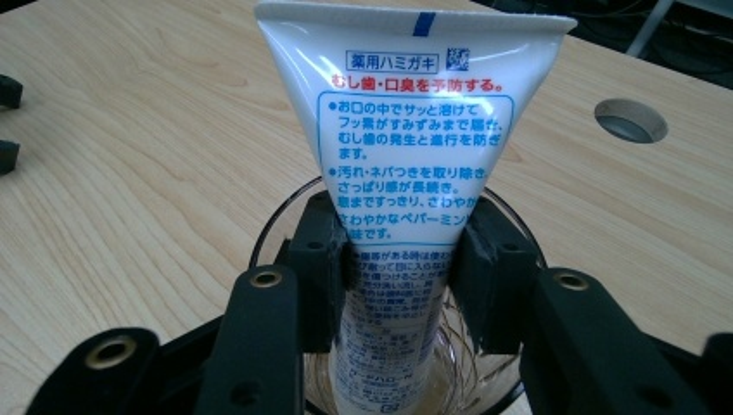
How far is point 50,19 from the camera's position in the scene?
1.245ft

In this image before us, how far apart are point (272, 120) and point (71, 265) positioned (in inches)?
6.11

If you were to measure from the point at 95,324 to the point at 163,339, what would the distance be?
39mm

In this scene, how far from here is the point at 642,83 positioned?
0.984 ft

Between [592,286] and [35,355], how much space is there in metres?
0.240

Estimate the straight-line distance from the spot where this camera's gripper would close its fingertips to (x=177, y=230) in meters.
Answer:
0.166

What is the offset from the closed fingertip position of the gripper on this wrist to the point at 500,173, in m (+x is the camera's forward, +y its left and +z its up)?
(0.134, -0.080, 0.029)

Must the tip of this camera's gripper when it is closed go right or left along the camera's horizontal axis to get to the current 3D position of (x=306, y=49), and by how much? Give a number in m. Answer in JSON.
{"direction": "left", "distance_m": 0.020}

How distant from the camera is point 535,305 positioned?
7.0cm

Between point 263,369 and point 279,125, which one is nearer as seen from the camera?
point 263,369

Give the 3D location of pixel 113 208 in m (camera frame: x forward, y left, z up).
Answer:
(0.237, 0.160, -0.001)

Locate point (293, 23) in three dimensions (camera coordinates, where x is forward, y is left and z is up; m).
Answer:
(0.073, 0.014, 0.036)

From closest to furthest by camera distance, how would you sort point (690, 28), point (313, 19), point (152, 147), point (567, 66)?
1. point (313, 19)
2. point (152, 147)
3. point (567, 66)
4. point (690, 28)

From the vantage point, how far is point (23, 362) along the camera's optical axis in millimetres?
181

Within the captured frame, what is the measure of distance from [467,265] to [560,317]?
0.025 meters

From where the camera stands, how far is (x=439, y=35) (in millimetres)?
73

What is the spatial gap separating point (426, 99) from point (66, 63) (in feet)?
1.300

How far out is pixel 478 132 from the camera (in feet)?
0.257

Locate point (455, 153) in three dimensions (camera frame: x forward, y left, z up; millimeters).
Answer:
(79, -19, 11)

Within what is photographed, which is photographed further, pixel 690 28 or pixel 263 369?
pixel 690 28

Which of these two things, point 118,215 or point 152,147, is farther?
point 152,147

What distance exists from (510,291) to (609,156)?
9.12 inches

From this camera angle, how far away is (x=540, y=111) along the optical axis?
283 mm

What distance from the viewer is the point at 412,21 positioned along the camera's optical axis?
0.072 metres

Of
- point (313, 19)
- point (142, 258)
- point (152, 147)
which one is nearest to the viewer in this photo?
point (313, 19)

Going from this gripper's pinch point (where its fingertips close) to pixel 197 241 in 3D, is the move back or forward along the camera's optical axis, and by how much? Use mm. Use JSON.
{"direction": "forward", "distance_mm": 108}

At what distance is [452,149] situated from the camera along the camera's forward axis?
0.259 feet
